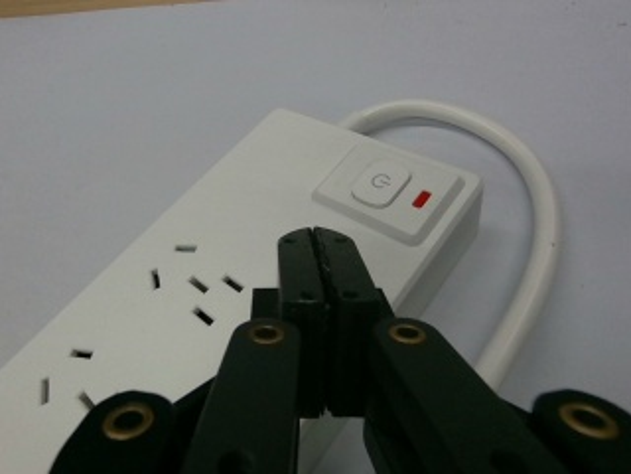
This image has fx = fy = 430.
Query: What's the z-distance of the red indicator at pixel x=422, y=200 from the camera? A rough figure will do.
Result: Roughly 13 centimeters
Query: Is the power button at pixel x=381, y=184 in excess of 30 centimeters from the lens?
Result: No
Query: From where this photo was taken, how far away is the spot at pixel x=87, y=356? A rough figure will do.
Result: Roughly 12 centimeters
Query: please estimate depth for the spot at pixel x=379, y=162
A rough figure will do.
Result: Roughly 14 centimeters
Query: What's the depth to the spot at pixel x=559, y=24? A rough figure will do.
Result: Roughly 21 centimeters
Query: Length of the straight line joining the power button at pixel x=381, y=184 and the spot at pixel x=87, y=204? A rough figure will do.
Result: Roughly 14 centimeters
